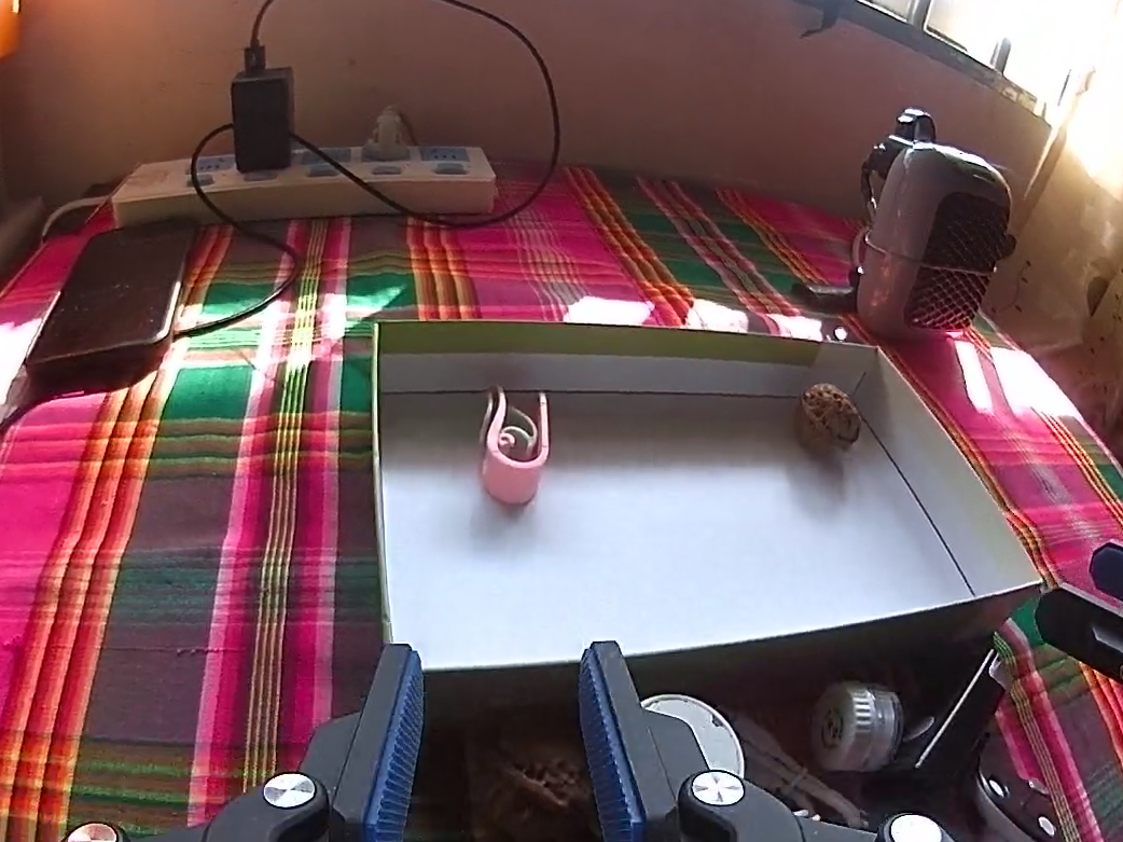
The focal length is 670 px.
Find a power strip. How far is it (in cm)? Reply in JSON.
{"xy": [441, 176], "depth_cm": 39.2}
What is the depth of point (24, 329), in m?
0.281
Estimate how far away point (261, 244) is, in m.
0.361
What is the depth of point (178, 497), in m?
0.219
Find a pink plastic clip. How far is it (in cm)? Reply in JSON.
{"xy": [512, 444], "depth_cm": 23.1}
